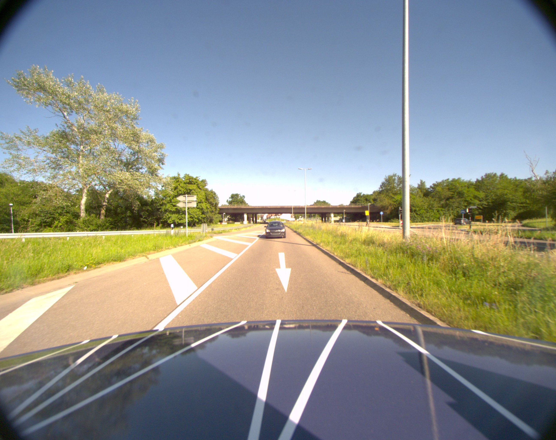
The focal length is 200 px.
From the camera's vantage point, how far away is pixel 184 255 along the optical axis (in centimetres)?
974

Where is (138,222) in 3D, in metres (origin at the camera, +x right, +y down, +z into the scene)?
(-28.21, 0.01, 39.05)

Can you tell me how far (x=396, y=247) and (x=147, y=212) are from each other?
45.7 metres

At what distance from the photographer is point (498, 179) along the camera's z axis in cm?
5933

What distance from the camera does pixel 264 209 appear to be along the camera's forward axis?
77.2m

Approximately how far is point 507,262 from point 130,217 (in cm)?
4744

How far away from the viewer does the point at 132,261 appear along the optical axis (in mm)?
7848

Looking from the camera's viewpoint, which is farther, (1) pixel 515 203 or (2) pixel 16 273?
(1) pixel 515 203

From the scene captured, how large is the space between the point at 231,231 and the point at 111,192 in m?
16.6

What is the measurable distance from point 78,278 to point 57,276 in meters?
0.45

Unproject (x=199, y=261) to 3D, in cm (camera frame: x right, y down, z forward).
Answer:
(-334, 165, 823)

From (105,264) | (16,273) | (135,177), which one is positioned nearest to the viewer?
(16,273)

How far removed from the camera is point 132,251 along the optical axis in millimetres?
8751

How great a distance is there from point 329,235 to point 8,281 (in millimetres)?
13270

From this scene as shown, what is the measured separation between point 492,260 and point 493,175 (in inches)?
3287

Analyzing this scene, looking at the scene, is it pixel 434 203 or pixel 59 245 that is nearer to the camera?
pixel 59 245

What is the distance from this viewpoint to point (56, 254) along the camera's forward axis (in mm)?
7868

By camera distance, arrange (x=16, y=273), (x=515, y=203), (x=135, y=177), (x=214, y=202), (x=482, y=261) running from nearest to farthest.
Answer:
(x=482, y=261), (x=16, y=273), (x=135, y=177), (x=214, y=202), (x=515, y=203)

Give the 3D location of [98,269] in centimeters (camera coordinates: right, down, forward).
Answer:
(-612, 159, 663)

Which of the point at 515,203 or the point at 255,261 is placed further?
the point at 515,203

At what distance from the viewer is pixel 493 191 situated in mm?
57939

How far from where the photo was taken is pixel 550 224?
25.0 m

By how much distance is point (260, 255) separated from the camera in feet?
30.0
